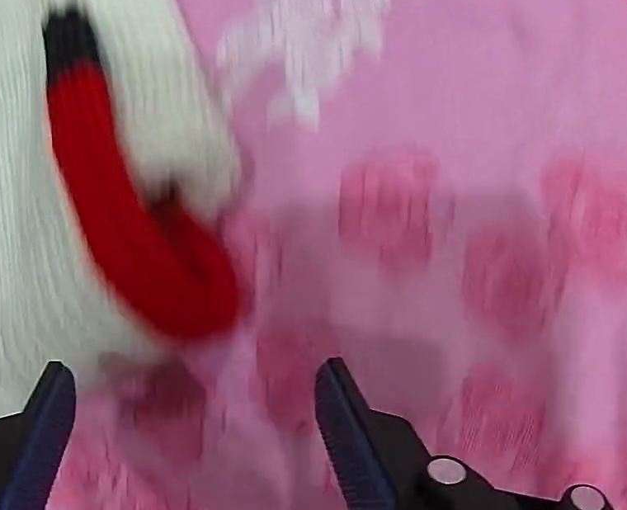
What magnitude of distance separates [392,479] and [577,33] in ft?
0.504

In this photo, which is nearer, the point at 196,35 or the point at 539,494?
the point at 539,494

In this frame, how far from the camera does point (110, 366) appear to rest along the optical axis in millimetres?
161

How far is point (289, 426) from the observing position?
149mm

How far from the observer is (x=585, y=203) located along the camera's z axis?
5.39 inches

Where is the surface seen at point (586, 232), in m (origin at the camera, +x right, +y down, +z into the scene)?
(0.082, -0.006, 0.135)

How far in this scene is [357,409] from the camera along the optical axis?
9.9 centimetres

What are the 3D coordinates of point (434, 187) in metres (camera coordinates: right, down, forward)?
(0.038, -0.020, 0.154)

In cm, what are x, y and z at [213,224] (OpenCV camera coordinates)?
(-3.4, -1.0, 17.0)

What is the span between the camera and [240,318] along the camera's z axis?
162 mm

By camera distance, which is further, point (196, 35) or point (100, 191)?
point (196, 35)

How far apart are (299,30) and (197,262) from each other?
0.097 m

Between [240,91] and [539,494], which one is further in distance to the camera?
[240,91]

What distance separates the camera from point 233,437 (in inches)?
6.01

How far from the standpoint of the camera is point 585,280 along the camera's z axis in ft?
0.433

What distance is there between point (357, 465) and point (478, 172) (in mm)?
96

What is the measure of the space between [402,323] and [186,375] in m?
0.072

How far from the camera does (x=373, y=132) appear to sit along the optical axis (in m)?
0.164

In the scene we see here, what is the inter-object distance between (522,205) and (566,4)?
80mm

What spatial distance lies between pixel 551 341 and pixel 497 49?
95mm

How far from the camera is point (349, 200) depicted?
16.2 centimetres
